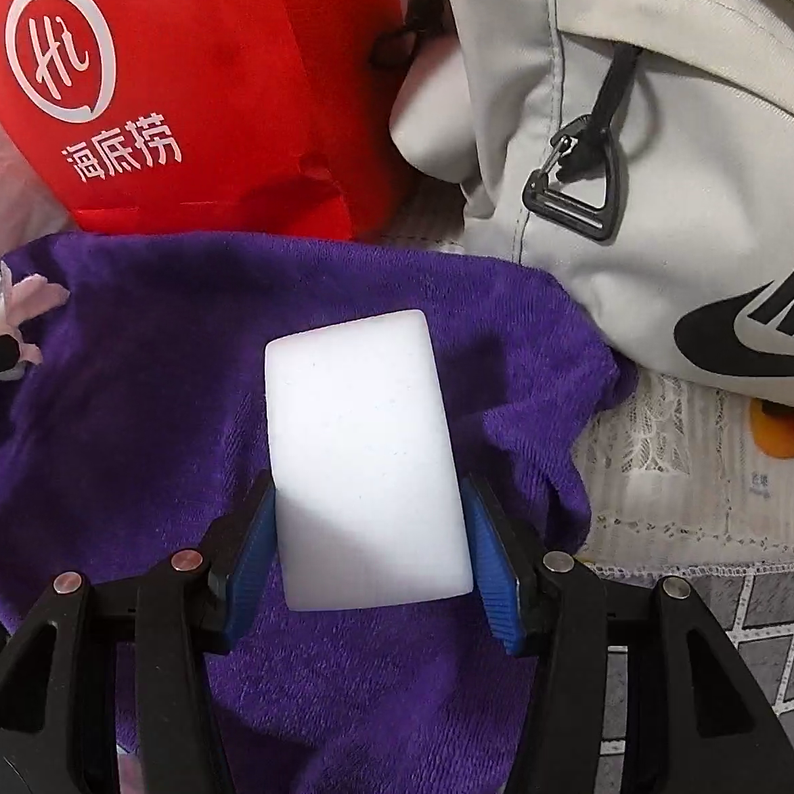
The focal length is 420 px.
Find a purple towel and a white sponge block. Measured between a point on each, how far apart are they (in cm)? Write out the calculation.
Purple towel: at (99, 465), depth ~ 17.1 cm
White sponge block: at (362, 462), depth ~ 10.6 cm
Gap across the image ~ 13.5 cm
Depth gap = 17.1 - 10.6 = 6.5 cm
Total distance = sqrt(gap across the image**2 + depth gap**2) = sqrt(13.5**2 + 6.5**2) = 15.0 cm
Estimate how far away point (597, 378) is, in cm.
10.9
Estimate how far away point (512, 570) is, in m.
0.072
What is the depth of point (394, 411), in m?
0.108
